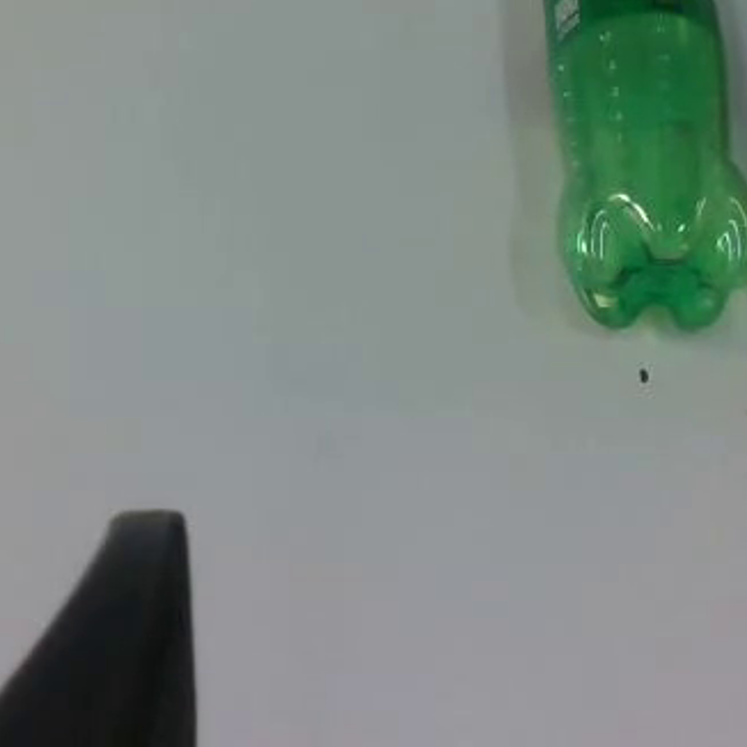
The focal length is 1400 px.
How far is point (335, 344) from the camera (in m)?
0.477
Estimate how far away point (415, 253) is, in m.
0.499
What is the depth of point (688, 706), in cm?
39.1
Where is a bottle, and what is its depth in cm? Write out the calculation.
Location: (656, 218)
Edges: (551, 76), (723, 65)
Size in the image = sqrt((723 - 551)^2 + (76 - 65)^2) = 172 px
True size: about 5.7 cm
Distance = focal length * true size / size in the image = 1400 * 5.7 / 172 = 46.4 cm
